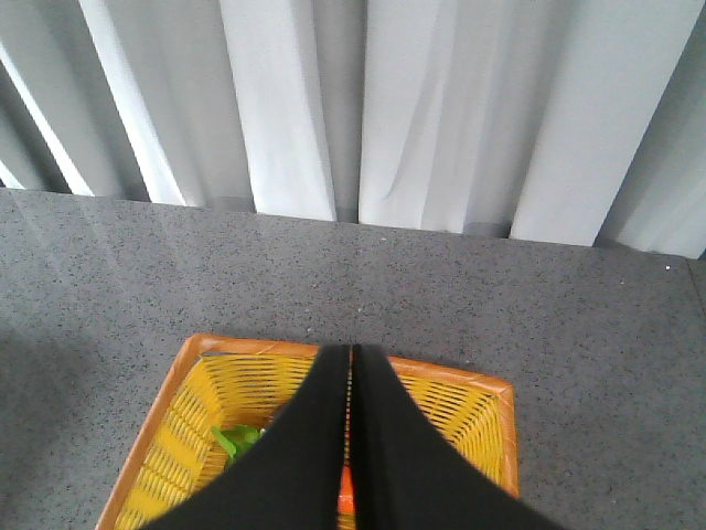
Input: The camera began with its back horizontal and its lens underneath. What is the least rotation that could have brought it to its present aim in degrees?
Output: 39
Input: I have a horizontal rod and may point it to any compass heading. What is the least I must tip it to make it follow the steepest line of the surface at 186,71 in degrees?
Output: 88
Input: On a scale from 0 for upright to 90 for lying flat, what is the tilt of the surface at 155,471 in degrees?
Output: 24
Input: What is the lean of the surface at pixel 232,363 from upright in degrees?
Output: 32
